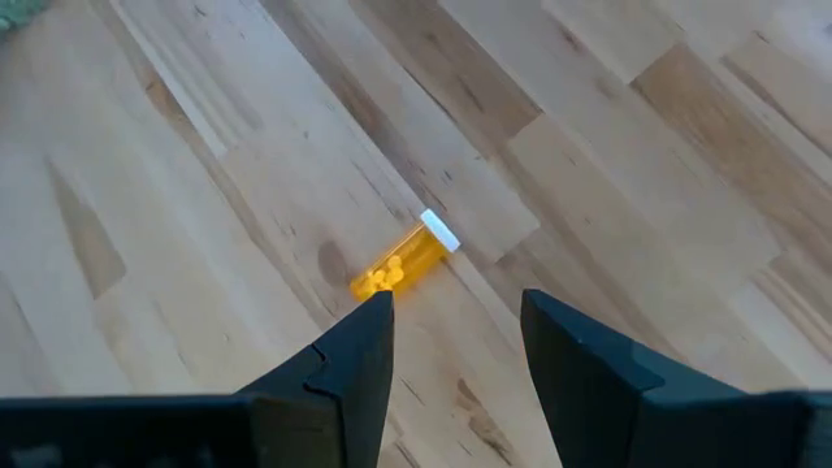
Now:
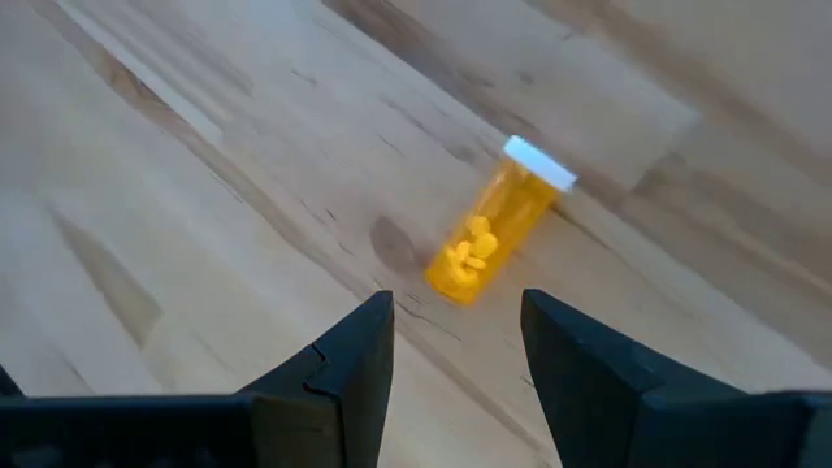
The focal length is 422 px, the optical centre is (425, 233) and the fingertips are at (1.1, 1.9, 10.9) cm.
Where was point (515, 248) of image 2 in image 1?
[413, 281]
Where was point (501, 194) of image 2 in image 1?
[412, 244]
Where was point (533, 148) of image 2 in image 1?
[439, 220]
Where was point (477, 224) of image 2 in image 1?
[393, 260]
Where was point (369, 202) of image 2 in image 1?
[324, 228]
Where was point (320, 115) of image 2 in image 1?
[304, 159]
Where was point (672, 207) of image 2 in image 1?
[516, 278]
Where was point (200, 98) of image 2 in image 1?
[217, 122]
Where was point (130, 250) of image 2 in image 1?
[115, 217]
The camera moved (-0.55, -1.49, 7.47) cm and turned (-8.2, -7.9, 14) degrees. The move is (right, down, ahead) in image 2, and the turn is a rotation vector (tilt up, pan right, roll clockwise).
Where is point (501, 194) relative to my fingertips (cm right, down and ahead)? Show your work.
In image 1: (412, 244)
Lens distortion: small
Corrected for the turn = (412, 244) rotated by (8.2, 7.9, -14) degrees = (466, 179)
Parallax in x = 466 − 501 = -35 px
Pixels from centre = 466 − 425 = 41 px
Depth = (focal length × move right − pixels from centre × move ahead) ÷ parallax = (422 × (-0.55) − 41 × 7.47) ÷ (-35) = (-232.1 − 306.27) ÷ (-35) = -538.37 ÷ (-35) = 15.4 cm
Right of the camera = (x − centre x) × depth ÷ focal length = (501 − 425) × 15.4 ÷ 422 = 2.8 cm
Down from the camera = (y − centre y) × depth ÷ focal length = (194 − 233) × 15.4 ÷ 422 = -1.4 cm
Offset = (right, down, depth) − fingertips = (2.8, -1.4, 15.4) − (1.1, 1.9, 10.9) = (1.7, -3.3, 4.5) cm
Between the fingers? no
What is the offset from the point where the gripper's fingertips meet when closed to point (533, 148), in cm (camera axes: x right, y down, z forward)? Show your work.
In image 1: (439, 220)
Lens distortion: small
Corrected for the turn = (439, 220) rotated by (8.2, 7.9, -14) degrees = (487, 148)
Parallax in x = 487 − 533 = -46 px
Pixels from centre = 487 − 425 = 62 px
Depth = (focal length × move right − pixels from centre × move ahead) ÷ parallax = (422 × (-0.55) − 62 × 7.47) ÷ (-46) = (-232.1 − 463.14) ÷ (-46) = -695.24 ÷ (-46) = 15.1 cm
Right of the camera = (x − centre x) × depth ÷ focal length = (533 − 425) × 15.1 ÷ 422 = 3.9 cm
Down from the camera = (y − centre y) × depth ÷ focal length = (148 − 233) × 15.1 ÷ 422 = -3.0 cm
Offset = (right, down, depth) − fingertips = (3.9, -3.0, 15.1) − (1.1, 1.9, 10.9) = (2.8, -4.9, 4.2) cm
Between the fingers? no
